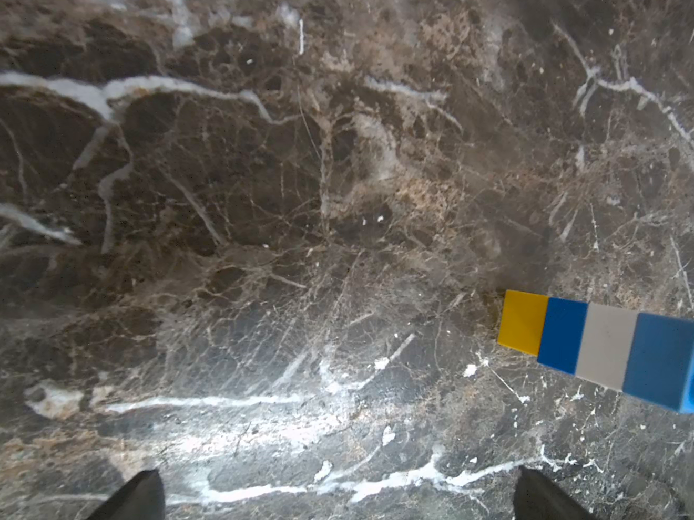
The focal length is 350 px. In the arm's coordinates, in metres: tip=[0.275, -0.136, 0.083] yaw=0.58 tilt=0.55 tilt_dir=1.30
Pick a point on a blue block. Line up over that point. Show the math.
Blue block: at (564, 313)
Where the gripper would land: (270, 391)
Offset right in the picture ~ 0.134 m
Offset up in the picture ~ 0.031 m
Picture right, in the arm's axes = (cos(yaw), sin(yaw)) = (cos(0.58), sin(0.58)) = (0.836, 0.548)
Picture up, in the arm's axes = (-sin(yaw), cos(yaw)) = (-0.548, 0.836)
Move = offset right * picture right + offset up * picture up = 0.134 * (0.836, 0.548) + 0.031 * (-0.548, 0.836) = (0.095, 0.099) m
Target = tip + move = (0.275, -0.136) + (0.095, 0.099) = (0.370, -0.037) m
Length of the move = sqrt(0.095**2 + 0.099**2) = 0.137 m
Lined up before moving (within 0.02 m)? 0.137 >= 0.02, so no
